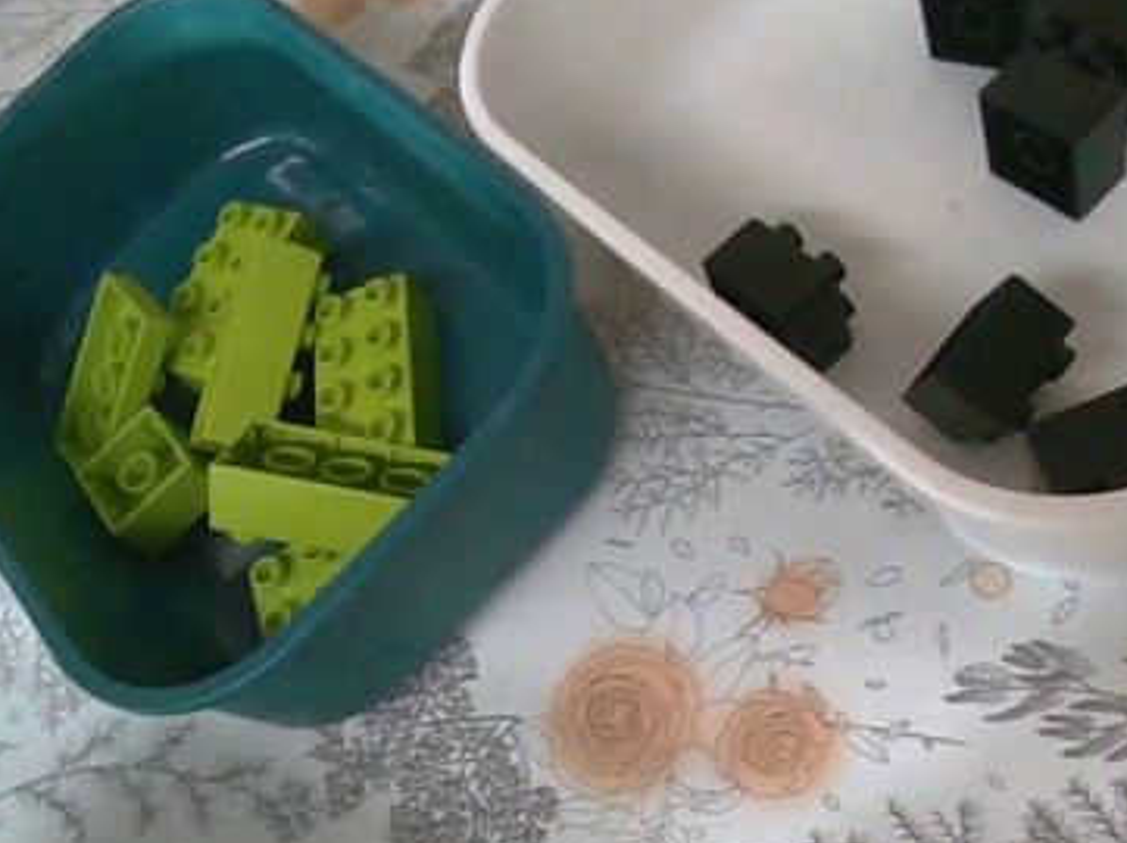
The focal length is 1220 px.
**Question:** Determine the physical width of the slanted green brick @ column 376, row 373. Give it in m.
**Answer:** My estimate is 0.04 m.

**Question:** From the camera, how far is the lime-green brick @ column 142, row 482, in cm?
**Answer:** Estimated at 37 cm.

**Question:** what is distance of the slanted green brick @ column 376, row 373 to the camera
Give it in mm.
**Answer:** The camera is 353 mm from the slanted green brick @ column 376, row 373.

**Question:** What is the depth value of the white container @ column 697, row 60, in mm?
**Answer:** Approximately 384 mm.

